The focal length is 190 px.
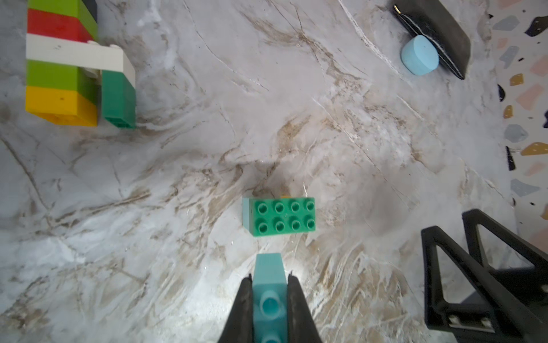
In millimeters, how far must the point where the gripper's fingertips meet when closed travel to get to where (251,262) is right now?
141

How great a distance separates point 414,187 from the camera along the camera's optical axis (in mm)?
318

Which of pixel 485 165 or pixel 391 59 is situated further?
pixel 485 165

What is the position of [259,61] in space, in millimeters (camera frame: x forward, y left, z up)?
(243, 15, 138)

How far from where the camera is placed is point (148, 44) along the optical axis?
0.673 ft

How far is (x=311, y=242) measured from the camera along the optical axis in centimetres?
25.4

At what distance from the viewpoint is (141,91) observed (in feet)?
0.659

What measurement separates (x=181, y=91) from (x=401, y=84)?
338mm

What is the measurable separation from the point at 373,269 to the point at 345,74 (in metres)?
0.272

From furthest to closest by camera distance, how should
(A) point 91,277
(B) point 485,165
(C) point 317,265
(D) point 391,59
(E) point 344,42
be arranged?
(B) point 485,165, (D) point 391,59, (E) point 344,42, (C) point 317,265, (A) point 91,277

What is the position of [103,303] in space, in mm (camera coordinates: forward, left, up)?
(182, 159, -111)

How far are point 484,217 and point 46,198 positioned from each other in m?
0.422

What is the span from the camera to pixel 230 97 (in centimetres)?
22.9

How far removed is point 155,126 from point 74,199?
9.6cm

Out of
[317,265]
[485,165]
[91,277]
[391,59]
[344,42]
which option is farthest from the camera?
[485,165]

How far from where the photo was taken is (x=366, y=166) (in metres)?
0.288

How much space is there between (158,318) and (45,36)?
0.826 ft

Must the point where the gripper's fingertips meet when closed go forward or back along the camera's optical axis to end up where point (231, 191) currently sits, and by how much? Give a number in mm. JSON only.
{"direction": "forward", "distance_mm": 130}

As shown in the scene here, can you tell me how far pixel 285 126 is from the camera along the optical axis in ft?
0.820

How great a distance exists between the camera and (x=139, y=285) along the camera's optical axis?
192 millimetres

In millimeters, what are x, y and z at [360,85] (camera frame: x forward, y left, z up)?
(293, -137, 133)

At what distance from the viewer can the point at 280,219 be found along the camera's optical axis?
0.181 metres

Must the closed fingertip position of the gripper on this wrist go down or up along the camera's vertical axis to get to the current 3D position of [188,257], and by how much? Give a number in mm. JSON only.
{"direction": "down", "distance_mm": 29}

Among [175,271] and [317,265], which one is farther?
[317,265]

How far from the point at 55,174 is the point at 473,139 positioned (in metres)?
0.630

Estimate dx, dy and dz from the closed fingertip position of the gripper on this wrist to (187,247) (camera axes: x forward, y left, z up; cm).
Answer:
(11.2, 9.0, -1.9)
